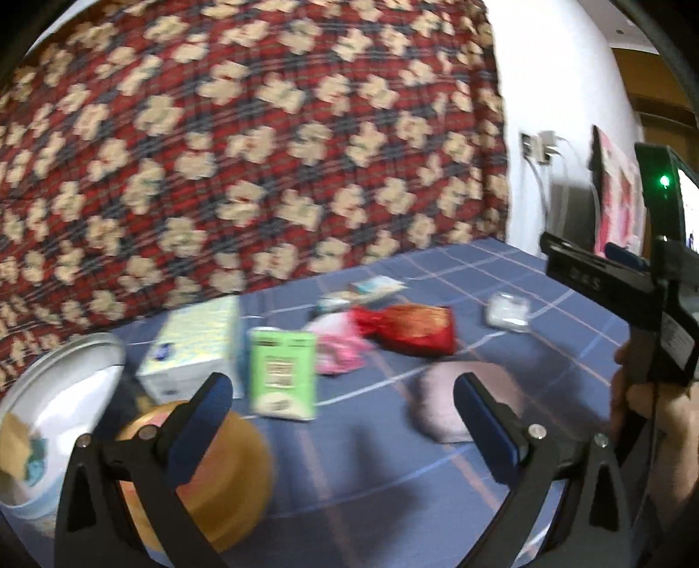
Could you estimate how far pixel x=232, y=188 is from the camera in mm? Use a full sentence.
The camera is separated from pixel x=232, y=188 by 367mm.
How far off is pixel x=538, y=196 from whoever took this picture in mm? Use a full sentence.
Seen from the camera, pixel x=538, y=196 lies at a depth of 619mm.
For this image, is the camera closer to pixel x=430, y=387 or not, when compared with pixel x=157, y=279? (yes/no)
Yes.
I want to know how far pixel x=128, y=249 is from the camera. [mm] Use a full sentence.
In this image, the depth of pixel x=128, y=249 is roughly 328mm.
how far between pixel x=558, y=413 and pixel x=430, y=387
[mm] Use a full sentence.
The segment joining pixel x=558, y=413 and pixel x=430, y=387 has a length of 126mm.
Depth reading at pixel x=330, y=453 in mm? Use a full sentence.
The estimated depth of pixel x=330, y=453 from the camera is 170mm.
